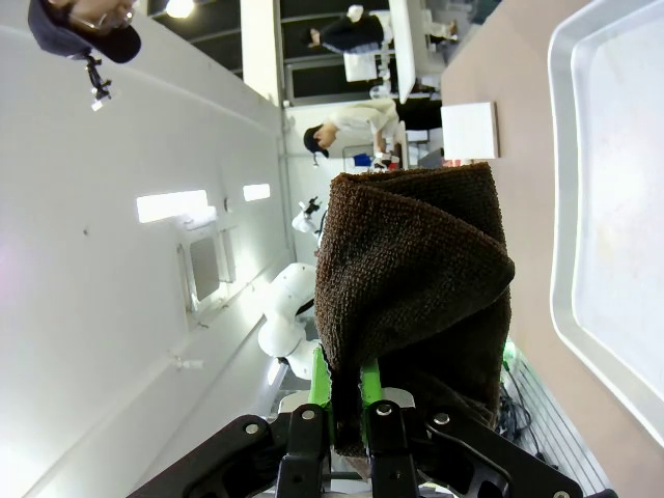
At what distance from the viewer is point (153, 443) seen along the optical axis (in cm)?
223.4

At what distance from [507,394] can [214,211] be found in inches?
124.66

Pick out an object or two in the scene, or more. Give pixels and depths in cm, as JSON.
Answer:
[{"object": "cloth", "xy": [415, 270], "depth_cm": 13.1}]

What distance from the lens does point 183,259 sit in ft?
9.636

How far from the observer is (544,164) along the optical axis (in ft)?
1.530

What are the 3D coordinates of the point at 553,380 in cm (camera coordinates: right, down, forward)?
(31.5, 17.6, 45.5)

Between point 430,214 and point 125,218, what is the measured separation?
2.539m

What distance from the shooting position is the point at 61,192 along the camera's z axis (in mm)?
1675

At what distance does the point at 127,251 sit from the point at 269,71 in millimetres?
4187

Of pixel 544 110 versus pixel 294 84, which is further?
pixel 294 84

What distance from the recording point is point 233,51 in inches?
202.52

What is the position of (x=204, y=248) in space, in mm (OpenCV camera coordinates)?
(-1159, -76, 3330)

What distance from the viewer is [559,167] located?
0.376 meters

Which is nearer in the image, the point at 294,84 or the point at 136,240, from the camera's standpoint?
the point at 136,240

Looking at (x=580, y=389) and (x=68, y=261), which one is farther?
(x=68, y=261)

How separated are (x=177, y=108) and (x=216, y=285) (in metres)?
1.668

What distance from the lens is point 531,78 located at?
1.488ft

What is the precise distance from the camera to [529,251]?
1.802ft
